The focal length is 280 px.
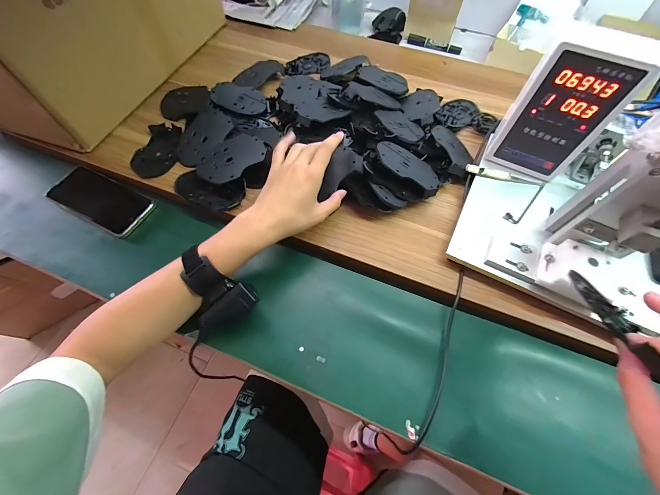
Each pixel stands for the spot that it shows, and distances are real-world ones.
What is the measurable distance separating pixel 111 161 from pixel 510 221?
0.646 meters

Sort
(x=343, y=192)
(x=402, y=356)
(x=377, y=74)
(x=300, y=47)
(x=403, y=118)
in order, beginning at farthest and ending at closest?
(x=300, y=47) > (x=377, y=74) > (x=403, y=118) > (x=343, y=192) > (x=402, y=356)

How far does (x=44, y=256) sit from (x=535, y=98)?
0.726 metres

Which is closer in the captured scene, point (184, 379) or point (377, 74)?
point (377, 74)

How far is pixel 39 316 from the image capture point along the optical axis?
1040 mm

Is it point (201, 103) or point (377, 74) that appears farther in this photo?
point (377, 74)

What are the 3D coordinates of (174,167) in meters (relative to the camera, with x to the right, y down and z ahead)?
(-0.264, -0.136, 0.482)

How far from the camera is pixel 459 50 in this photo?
71.9cm

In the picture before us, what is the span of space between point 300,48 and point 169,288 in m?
0.692

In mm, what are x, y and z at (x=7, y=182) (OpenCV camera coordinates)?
(-574, -116, 504)

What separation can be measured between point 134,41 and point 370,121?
19.19 inches

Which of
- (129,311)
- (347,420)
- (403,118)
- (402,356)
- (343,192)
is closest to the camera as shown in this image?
(129,311)

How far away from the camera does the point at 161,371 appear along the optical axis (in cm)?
99.4

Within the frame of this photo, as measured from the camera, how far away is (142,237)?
456 mm

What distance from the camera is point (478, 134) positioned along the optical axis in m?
0.548

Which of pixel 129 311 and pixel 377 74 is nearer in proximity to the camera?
pixel 129 311

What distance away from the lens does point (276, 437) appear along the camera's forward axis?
1.708 ft

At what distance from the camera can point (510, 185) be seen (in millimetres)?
444

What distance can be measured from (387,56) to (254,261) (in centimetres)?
62.6

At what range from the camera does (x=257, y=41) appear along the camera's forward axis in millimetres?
717

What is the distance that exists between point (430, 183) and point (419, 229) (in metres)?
0.074

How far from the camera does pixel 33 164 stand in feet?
1.642

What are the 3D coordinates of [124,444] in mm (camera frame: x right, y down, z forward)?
(-670, 642, 923)
